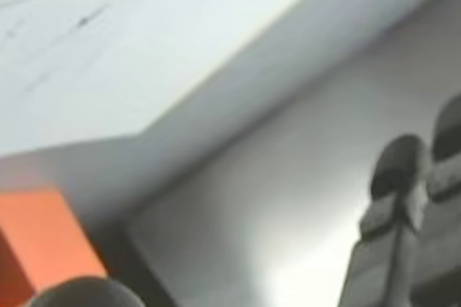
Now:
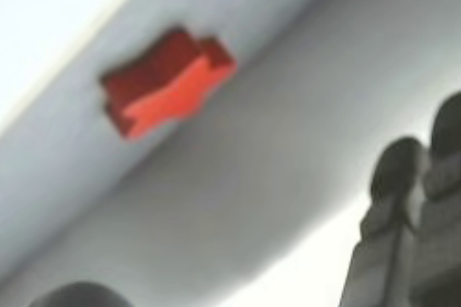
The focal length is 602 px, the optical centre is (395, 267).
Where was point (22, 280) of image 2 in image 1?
[277, 122]
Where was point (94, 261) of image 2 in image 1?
[344, 110]
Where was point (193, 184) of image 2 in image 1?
[450, 42]
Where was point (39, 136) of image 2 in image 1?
out of view
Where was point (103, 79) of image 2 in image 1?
out of view
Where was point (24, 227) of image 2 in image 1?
[310, 60]
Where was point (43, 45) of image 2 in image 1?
out of view
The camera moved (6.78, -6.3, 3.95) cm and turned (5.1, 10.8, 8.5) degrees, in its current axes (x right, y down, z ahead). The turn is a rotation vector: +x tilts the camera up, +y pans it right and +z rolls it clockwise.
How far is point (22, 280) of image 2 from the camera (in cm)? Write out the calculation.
In image 1: (277, 122)
Lens distortion: small
Corrected for the turn = (277, 122) rotated by (-5.1, -10.8, -8.5) degrees = (139, 199)
Shift in x = 139 - 22 = 117 px
Pixels from centre = 139 - 395 = -256 px
Depth = (focal length · move right - pixels from centre · move ahead) / shift = (602 · 6.78 - (-256) · 3.95) / 117 = (4081.56 - (-1011.2)) / 117 = 5092.76 / 117 = 43.5 cm
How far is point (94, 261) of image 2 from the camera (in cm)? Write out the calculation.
In image 1: (344, 110)
Lens distortion: small
Corrected for the turn = (344, 110) rotated by (-5.1, -10.8, -8.5) degrees = (209, 179)
Shift in x = 209 - 94 = 115 px
Pixels from centre = 209 - 395 = -186 px
Depth = (focal length · move right - pixels from centre · move ahead) / shift = (602 · 6.78 - (-186) · 3.95) / 115 = (4081.56 - (-734.7)) / 115 = 4816.26 / 115 = 41.9 cm
